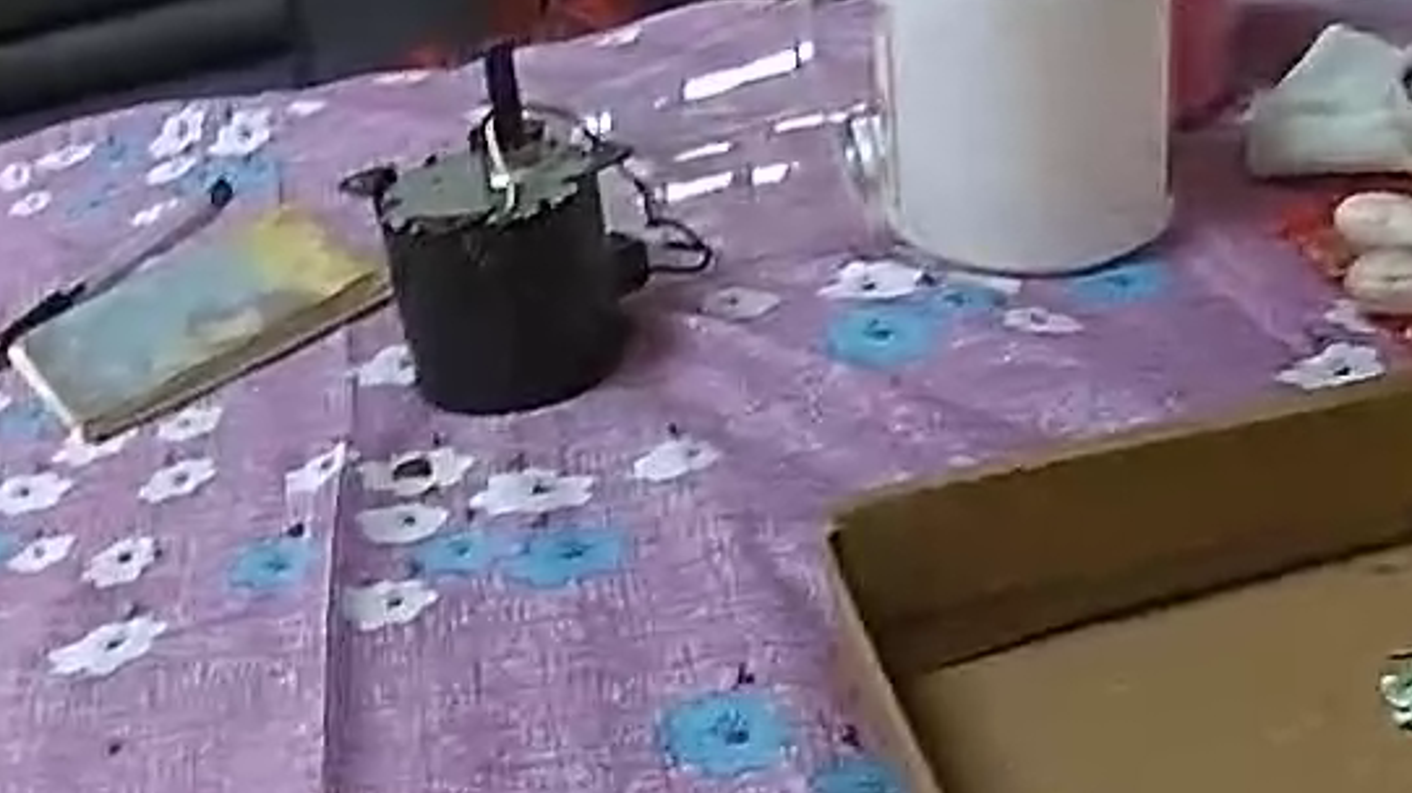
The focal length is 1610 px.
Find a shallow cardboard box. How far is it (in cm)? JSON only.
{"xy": [1264, 470], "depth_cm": 30.7}
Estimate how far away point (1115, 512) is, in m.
0.300
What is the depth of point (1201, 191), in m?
0.480
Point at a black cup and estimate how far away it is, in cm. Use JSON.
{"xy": [507, 275], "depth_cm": 38.1}
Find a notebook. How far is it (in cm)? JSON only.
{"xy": [207, 327], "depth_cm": 44.0}
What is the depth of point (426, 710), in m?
0.298
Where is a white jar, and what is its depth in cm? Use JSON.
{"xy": [1021, 58], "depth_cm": 40.8}
